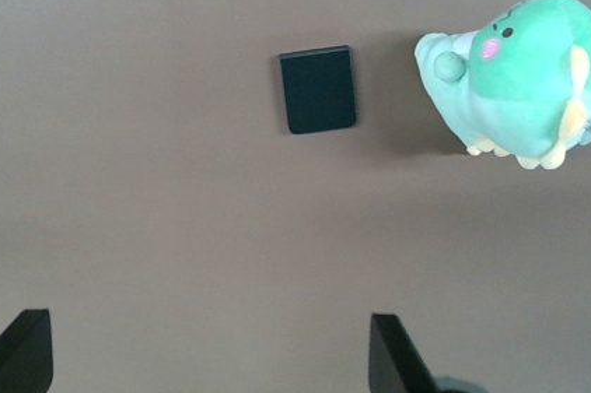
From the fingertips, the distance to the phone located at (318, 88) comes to 42.1 centimeters.
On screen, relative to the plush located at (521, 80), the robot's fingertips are lower.
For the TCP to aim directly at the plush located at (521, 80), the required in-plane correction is 21.1 centimeters right and 6.8 centimeters up.
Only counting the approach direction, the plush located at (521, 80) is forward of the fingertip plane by 23.8 centimeters.
